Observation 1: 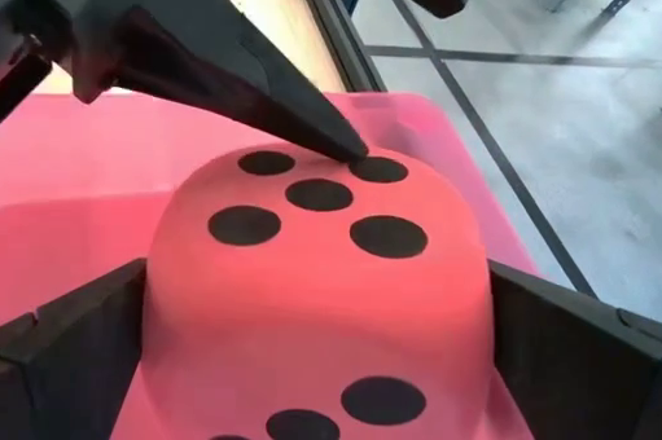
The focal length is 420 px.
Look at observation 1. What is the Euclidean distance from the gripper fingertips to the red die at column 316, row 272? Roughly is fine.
Something like 3 cm.
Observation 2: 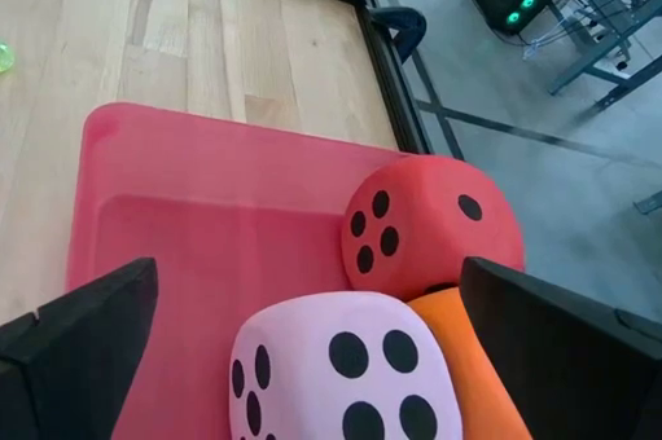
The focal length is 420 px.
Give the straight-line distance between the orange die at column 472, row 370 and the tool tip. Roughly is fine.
I'd put it at 13 cm.
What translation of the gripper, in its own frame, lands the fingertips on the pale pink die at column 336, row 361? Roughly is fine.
The pale pink die at column 336, row 361 is 1 cm to the right, 6 cm down and 3 cm forward.
